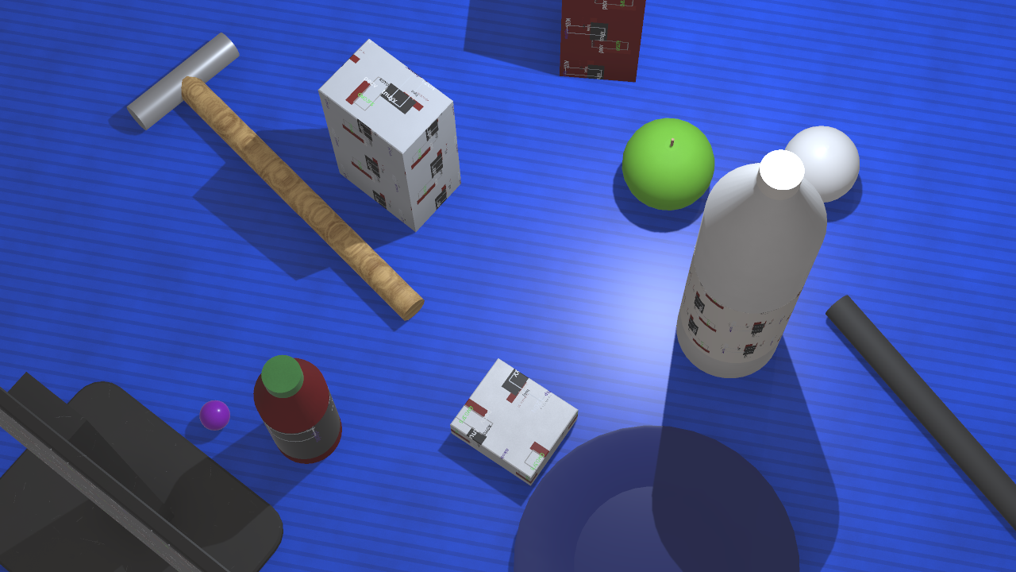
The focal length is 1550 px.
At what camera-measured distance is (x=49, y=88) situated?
4.683 feet

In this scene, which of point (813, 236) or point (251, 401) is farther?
point (251, 401)

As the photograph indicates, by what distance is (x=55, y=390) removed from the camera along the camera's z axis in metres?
1.319

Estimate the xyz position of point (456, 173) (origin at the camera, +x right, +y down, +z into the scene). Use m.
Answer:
(-0.045, -0.098, 1.359)

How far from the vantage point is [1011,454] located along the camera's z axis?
1.287 m

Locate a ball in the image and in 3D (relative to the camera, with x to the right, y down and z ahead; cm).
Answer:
(214, 415), at (-24.3, 10.7, 128.3)

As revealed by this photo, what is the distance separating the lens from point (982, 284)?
52.86 inches

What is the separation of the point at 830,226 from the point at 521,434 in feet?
1.105

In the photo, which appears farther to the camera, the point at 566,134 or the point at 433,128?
the point at 566,134

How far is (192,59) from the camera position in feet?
4.615

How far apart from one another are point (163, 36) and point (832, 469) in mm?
722

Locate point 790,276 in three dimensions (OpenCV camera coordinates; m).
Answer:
(0.202, -0.007, 1.111)

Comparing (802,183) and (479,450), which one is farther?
(479,450)

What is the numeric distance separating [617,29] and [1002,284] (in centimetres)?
39.9

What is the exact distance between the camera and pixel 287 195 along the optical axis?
136.0cm

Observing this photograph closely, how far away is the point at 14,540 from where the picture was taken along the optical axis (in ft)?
4.138

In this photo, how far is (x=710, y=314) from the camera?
1.205 m

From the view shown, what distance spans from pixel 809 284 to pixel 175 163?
22.57 inches
